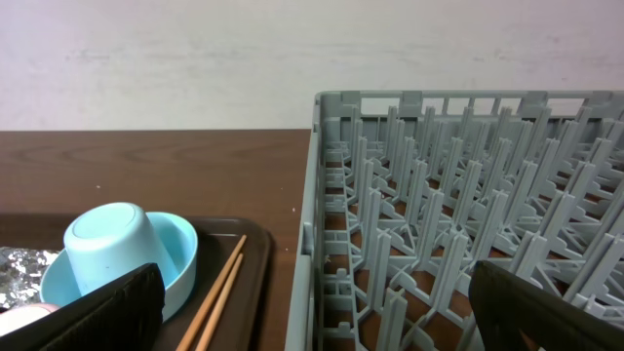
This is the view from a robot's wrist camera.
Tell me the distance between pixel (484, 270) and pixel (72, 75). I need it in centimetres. Best guess: 71.8 centimetres.
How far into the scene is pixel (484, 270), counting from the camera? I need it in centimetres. It's about 8.9 centimetres away.
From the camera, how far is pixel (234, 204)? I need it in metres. Looks like 0.411 metres.
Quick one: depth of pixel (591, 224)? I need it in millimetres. Maybe 335 millimetres.
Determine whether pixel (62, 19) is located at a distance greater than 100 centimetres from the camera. nope
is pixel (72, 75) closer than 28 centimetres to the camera nope
